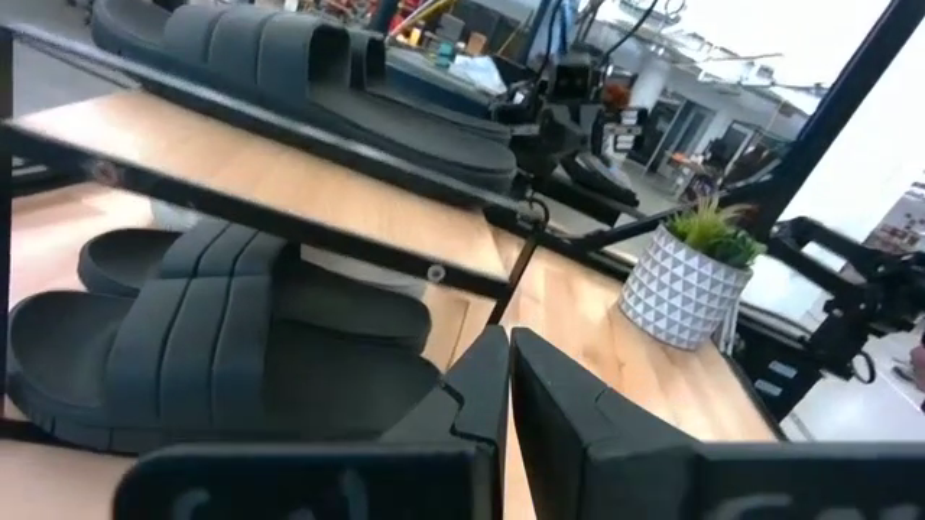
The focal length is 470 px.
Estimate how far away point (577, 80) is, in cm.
53.0
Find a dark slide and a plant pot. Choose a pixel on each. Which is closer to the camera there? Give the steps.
Dark slide: at (200, 361), depth ≈ 22.5 cm
Plant pot: at (682, 289), depth ≈ 57.0 cm
Comparison: 22.5 < 57.0
Answer: dark slide
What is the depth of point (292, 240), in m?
0.18
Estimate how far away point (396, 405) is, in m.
0.29
